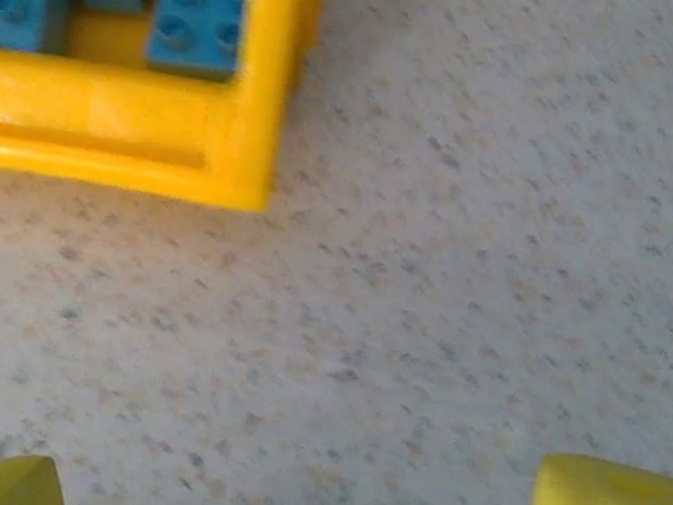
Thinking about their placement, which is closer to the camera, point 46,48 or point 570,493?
point 570,493

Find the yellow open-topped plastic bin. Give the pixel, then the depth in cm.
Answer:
(45,118), 15.0 cm

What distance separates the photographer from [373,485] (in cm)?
16.0

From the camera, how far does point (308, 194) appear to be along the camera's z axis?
18.9 cm

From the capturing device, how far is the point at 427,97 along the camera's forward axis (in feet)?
0.670

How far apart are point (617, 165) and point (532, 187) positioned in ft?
0.089

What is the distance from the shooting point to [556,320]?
0.180m

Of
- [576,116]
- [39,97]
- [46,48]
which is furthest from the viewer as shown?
[576,116]

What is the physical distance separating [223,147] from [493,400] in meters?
0.091

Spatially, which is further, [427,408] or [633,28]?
[633,28]

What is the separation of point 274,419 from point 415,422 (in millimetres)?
35

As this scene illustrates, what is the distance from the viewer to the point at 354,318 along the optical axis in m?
0.176

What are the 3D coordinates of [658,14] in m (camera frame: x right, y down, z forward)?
(0.105, -0.078, 0.224)

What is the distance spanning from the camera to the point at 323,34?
0.211 metres

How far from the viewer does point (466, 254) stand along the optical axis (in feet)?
0.608

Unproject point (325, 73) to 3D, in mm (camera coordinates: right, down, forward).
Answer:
(-4, -55, 205)

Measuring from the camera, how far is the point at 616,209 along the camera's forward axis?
0.636 feet

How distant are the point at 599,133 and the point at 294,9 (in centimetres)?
11.0
